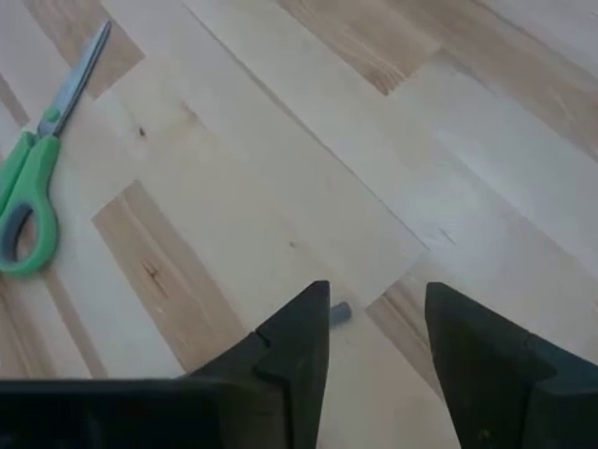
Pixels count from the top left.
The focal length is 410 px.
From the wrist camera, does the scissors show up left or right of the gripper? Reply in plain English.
Left, as far as I can tell.

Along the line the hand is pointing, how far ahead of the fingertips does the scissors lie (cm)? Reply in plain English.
Around 14.7 centimeters to go.

